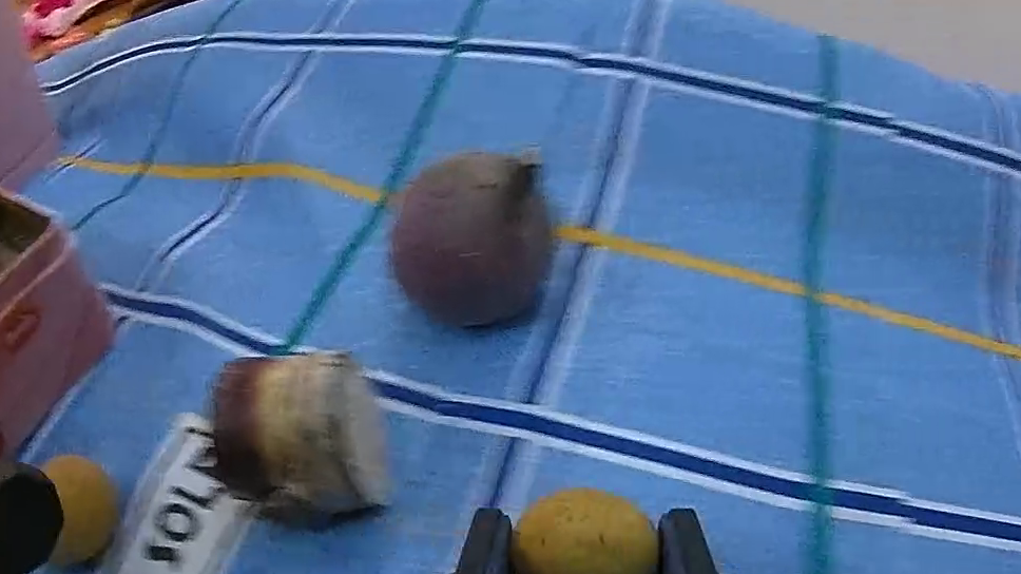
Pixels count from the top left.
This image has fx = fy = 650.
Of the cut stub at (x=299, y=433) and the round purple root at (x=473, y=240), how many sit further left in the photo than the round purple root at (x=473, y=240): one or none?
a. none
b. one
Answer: b. one
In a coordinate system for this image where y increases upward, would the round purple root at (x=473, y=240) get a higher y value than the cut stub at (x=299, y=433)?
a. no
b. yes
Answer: b. yes
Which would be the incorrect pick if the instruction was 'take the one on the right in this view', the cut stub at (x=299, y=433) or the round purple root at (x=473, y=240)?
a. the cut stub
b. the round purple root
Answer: a. the cut stub
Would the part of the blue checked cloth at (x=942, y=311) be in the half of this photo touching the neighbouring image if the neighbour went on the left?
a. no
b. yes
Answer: a. no
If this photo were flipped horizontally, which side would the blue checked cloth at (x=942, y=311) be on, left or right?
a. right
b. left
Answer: b. left
